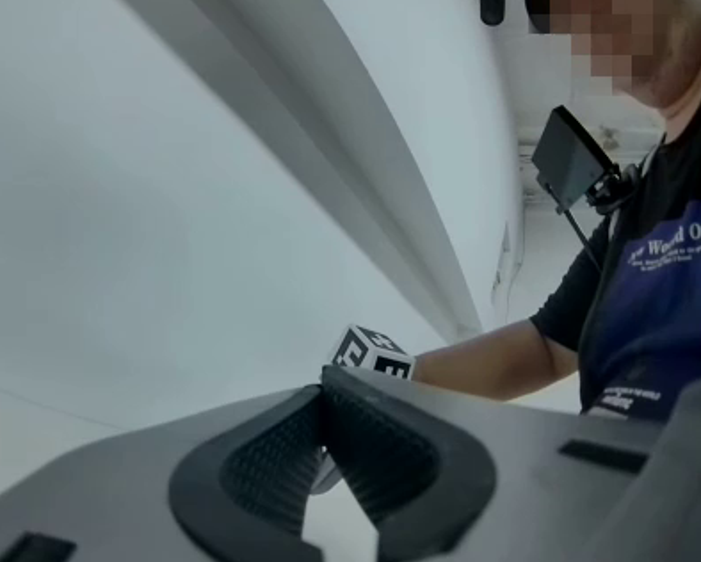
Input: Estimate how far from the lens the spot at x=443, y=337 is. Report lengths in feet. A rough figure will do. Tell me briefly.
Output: 5 ft.
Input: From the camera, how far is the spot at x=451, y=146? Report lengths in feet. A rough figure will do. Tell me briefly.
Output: Roughly 2 ft.
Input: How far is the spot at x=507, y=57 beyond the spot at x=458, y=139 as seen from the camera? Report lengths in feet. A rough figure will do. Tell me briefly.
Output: The spot at x=507, y=57 sits 2 ft further back.
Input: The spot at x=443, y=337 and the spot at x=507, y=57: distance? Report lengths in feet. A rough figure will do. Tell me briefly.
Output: Roughly 6 ft.
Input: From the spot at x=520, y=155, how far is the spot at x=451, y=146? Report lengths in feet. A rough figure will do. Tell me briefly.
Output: Roughly 7 ft in a straight line.
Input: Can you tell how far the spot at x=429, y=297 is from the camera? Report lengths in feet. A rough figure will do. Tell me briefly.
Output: 4 ft.
